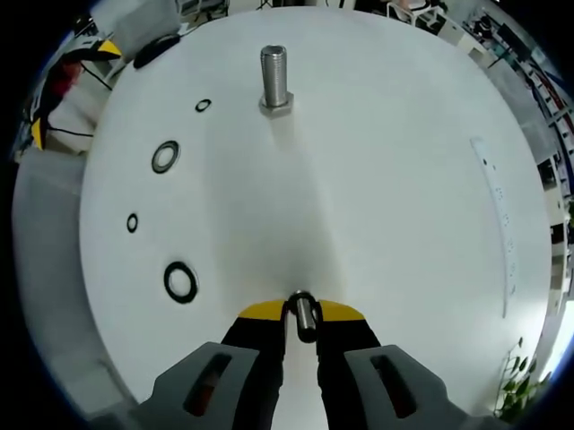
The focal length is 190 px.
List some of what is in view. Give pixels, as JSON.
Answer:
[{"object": "small bolt", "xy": [304, 313]}]

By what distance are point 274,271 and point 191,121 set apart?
0.166 meters

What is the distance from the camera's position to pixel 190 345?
0.391ft

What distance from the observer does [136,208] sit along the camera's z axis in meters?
0.138

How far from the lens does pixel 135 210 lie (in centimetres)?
13.8

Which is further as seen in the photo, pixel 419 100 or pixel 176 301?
pixel 419 100

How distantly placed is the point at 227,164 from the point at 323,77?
0.477 feet

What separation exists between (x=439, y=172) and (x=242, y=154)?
0.644ft

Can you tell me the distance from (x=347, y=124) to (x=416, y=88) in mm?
156

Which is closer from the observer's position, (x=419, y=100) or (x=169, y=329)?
(x=169, y=329)

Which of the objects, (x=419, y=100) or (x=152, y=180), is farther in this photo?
(x=419, y=100)

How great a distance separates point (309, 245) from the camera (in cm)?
13.7

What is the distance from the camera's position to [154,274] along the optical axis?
0.422ft

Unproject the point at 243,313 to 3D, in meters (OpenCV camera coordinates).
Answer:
(-0.025, 0.047, 0.084)

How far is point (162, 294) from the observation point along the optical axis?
0.126 meters

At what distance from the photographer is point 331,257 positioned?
13.6 centimetres

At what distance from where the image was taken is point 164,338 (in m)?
0.118

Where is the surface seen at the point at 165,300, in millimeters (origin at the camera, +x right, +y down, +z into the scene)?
(-110, 70, 125)
